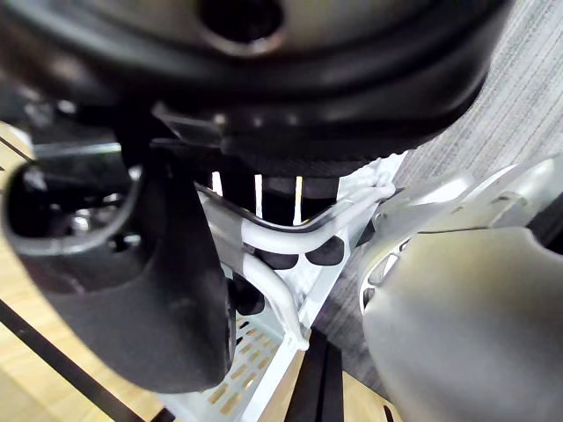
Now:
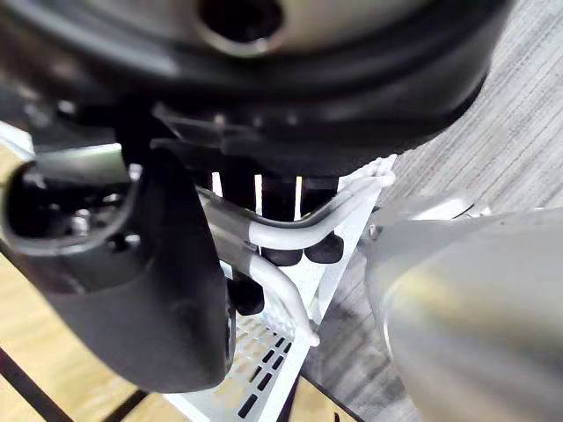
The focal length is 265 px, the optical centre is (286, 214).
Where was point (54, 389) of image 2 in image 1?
[105, 378]
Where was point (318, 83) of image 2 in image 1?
on the gripper
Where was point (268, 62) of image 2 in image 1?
on the gripper
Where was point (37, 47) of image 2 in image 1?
on the gripper
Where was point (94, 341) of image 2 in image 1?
on the gripper
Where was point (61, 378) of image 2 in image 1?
hidden
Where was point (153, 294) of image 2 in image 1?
on the gripper
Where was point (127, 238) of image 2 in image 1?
on the gripper
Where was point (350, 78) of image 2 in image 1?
on the gripper
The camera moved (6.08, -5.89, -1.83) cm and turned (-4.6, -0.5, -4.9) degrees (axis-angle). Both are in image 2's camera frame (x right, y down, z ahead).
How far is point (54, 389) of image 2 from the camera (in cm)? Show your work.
Same point in image 1: (105, 378)
Lens distortion: small
Without the rotation = (105, 378) rotated by (4.6, 0.5, 4.9) degrees = (104, 334)
Disparity in y = 334 - 389 = -55 px
Pixels from centre = 334 - 214 = 120 px
Depth = (focal length · move down - pixels from centre · move ahead) / disparity = (265 · (-5.89) - 120 · (-1.83)) / (-55) = (-1560.85 - (-219.6)) / (-55) = -1341.25 / (-55) = 24.4 cm
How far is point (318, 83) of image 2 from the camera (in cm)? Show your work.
Same point in image 1: it moves with the camera, so can't triangulate
Depth by eye ≈ 4.6 cm
